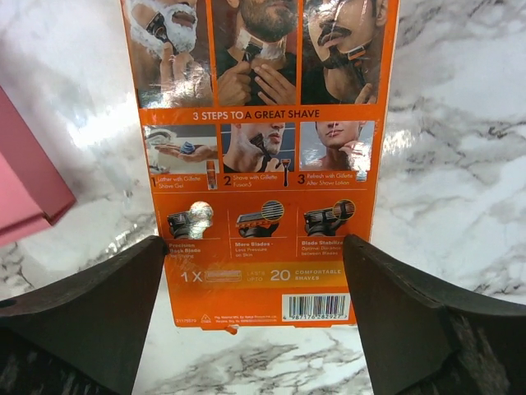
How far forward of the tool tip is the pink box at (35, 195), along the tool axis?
0.5in
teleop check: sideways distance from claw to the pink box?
Left by 3.8in
